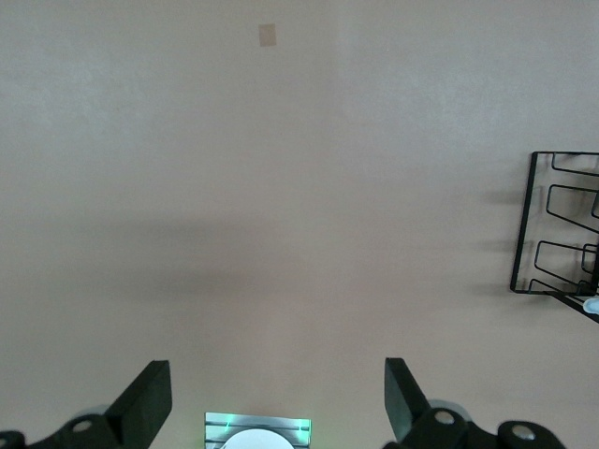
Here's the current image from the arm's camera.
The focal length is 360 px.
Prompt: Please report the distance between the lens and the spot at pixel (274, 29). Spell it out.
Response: fifty-two centimetres

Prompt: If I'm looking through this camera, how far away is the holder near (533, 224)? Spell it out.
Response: fifty-seven centimetres

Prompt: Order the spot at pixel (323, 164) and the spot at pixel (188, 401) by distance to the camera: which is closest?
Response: the spot at pixel (323, 164)

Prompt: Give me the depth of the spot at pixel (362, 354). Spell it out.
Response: sixty-three centimetres

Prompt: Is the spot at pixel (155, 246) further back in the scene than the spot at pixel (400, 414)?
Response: yep

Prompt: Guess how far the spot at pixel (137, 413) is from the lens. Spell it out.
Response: twelve centimetres

